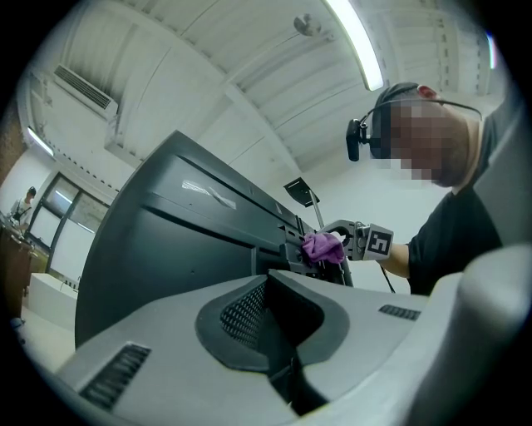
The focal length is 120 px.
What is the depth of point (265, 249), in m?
0.327
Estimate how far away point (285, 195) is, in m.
1.846
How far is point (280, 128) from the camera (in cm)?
139.4
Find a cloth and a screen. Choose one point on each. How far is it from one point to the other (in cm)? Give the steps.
Cloth: at (321, 246), depth ≈ 28.3 cm
Screen: at (165, 241), depth ≈ 15.8 cm
Difference in the image plane ≈ 28.7 cm
Depth difference = 28.3 − 15.8 = 12.5 cm
Total distance = √(difference in the image plane² + depth difference²) = √(28.7² + 12.5²) = 31.3 cm
